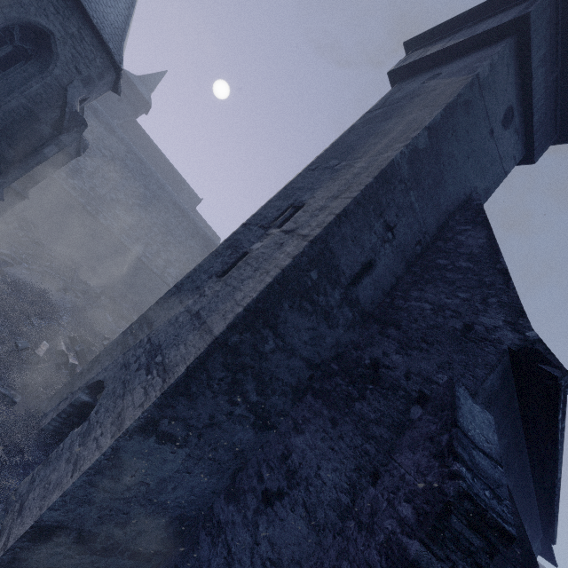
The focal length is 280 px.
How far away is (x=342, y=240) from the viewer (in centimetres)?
537

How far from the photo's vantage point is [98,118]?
76.2 ft

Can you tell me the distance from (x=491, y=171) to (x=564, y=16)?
3.89m

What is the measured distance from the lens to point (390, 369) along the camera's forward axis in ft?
17.1

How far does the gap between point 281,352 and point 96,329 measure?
10.2m

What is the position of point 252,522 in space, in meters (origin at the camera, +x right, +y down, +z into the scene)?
(-0.51, 3.89, 4.64)

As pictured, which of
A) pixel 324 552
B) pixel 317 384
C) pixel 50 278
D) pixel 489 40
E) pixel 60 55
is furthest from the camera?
pixel 50 278

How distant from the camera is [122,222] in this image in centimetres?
2147

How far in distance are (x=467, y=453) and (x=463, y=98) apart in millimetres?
6961

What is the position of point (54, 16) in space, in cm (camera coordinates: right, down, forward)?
(-587, -685, 727)

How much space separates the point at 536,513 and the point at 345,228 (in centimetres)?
1200

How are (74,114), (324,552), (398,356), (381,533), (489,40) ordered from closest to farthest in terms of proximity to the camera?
(381,533) → (324,552) → (398,356) → (489,40) → (74,114)

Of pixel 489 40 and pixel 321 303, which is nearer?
pixel 321 303

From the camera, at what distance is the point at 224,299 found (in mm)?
5223

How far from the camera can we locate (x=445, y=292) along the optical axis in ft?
18.8

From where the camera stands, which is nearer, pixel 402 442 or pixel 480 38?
pixel 402 442

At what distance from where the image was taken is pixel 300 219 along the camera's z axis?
5906 millimetres

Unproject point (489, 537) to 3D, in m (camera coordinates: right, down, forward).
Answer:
(2.02, 2.50, 2.80)

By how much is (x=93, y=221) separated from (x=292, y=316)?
20.6 meters

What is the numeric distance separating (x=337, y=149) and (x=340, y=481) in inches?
300

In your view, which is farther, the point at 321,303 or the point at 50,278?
the point at 50,278

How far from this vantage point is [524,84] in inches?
285

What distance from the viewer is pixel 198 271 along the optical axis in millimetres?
7031
